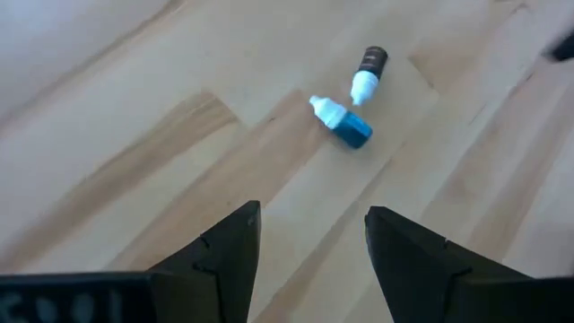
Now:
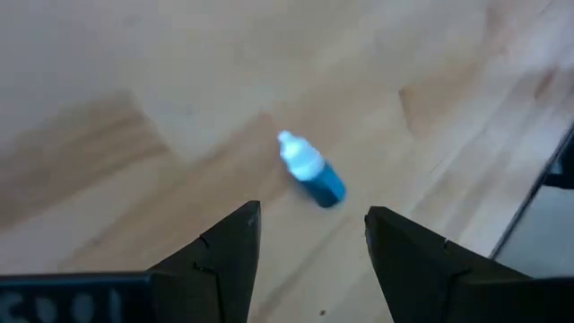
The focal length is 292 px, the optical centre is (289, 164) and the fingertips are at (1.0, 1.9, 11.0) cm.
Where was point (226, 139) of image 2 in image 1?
[275, 106]
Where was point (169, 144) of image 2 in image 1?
[234, 117]
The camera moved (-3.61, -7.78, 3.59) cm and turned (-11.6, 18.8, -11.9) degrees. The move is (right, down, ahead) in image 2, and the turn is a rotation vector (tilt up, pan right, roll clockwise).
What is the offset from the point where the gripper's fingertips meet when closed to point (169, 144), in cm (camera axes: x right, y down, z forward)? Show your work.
Same point in image 1: (234, 117)
Lens distortion: small
With the camera's turn undone = (234, 117) rotated by (11.6, -18.8, 11.9) degrees = (138, 19)
Parallax in y = 19 - 144 = -125 px
Pixels from centre = 19 - 164 = -145 px
Depth = (focal length * move down - pixels from centre * move ahead) / parallax = (292 * (-7.78) - (-145) * 3.59) / (-125) = (-2271.76 - (-520.55)) / (-125) = -1751.21 / (-125) = 14.0 cm
Right of the camera = (x - centre x) * depth / focal length = (169 - 289) * 14.0 / 292 = -5.8 cm
Down from the camera = (y - centre y) * depth / focal length = (144 - 164) * 14.0 / 292 = -1.0 cm
Offset = (right, down, depth) - fingertips = (-5.8, -1.0, 14.0) - (1.0, 1.9, 11.0) = (-6.8, -2.9, 3.0) cm
Between the fingers? no
